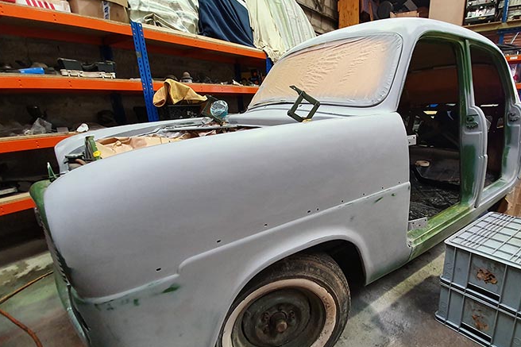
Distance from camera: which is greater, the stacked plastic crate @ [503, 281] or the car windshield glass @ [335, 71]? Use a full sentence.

Of the stacked plastic crate @ [503, 281] and the car windshield glass @ [335, 71], the more distant from the viewpoint is the car windshield glass.

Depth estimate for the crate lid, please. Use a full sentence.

Seen from the camera, the crate lid lies at a depth of 1.85 m.

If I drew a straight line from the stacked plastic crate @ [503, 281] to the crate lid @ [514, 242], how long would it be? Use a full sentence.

A string stretched from the stacked plastic crate @ [503, 281] to the crate lid @ [514, 242] would measure 0.29 m.

